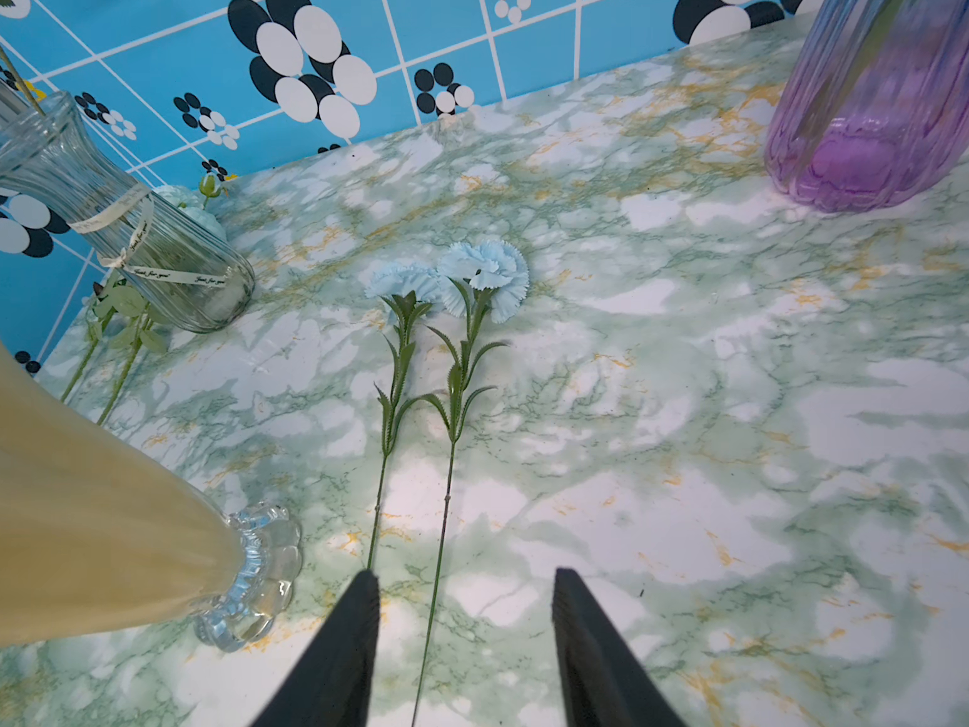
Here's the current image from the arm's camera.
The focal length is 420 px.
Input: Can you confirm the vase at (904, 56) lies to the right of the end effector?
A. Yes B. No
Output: A
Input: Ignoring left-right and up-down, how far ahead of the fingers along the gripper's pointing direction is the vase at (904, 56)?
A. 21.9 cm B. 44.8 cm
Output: A
